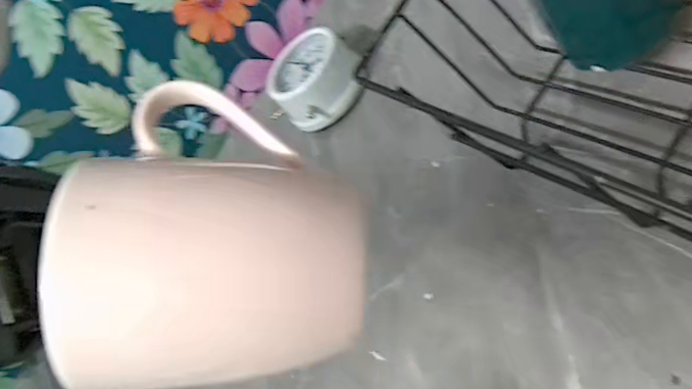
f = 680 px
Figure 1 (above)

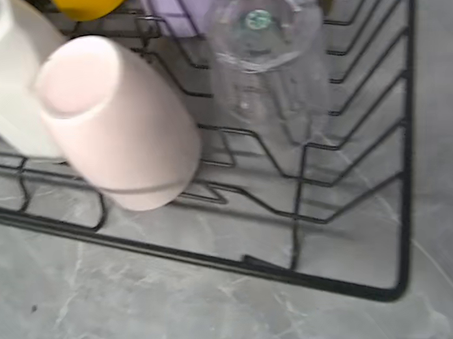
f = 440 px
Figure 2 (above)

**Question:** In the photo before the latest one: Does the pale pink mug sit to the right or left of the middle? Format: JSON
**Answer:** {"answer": "left"}

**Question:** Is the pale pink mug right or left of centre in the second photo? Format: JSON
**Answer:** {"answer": "left"}

